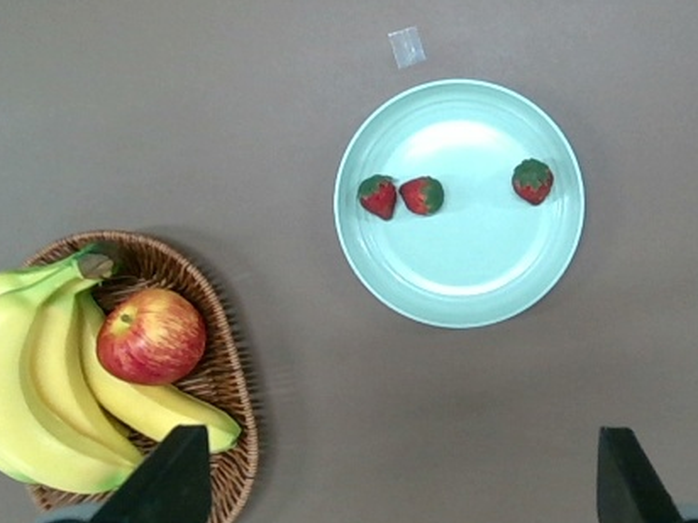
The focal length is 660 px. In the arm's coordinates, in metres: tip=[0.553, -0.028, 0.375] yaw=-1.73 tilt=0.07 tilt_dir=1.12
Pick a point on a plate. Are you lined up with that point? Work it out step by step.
Plate: at (459, 273)
Going straight down, the gripper lands at: (464, 237)
Gap right in the picture ≈ -0.005 m
Gap up in the picture ≈ -0.030 m
Picture right, in the arm's axes = (cos(yaw), sin(yaw)) = (cos(-1.73), sin(-1.73)) = (-0.159, -0.987)
Picture up, in the arm's axes = (-sin(yaw), cos(yaw)) = (0.987, -0.159)
Move = gap right × picture right + gap up × picture up = -0.005 × (-0.159, -0.987) + (-0.030) × (0.987, -0.159) = (-0.029, 0.010) m
New position = tip + move = (0.553, -0.028) + (-0.029, 0.010) = (0.524, -0.018) m
Length of the move = √((-0.029)² + 0.010²) = 0.031 m
Lined up (within 0.02 m)? 0.031 ≥ 0.02, so no
